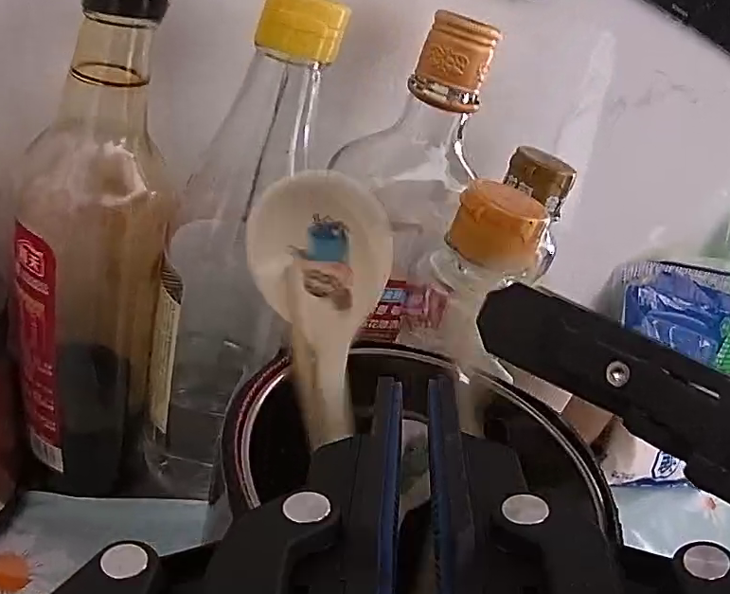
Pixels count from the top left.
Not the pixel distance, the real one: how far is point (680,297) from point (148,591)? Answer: Best guess: 0.431 metres.
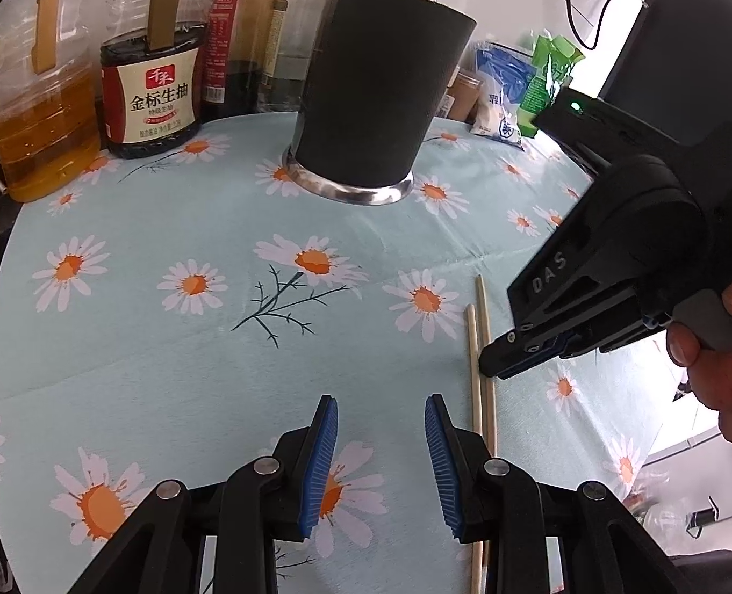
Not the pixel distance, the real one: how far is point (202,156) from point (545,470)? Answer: Best guess: 0.351 metres.
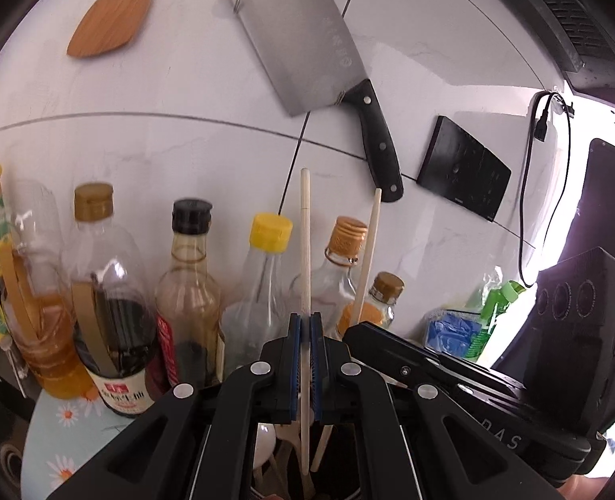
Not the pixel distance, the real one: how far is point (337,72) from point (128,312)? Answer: Best guess: 0.282 metres.
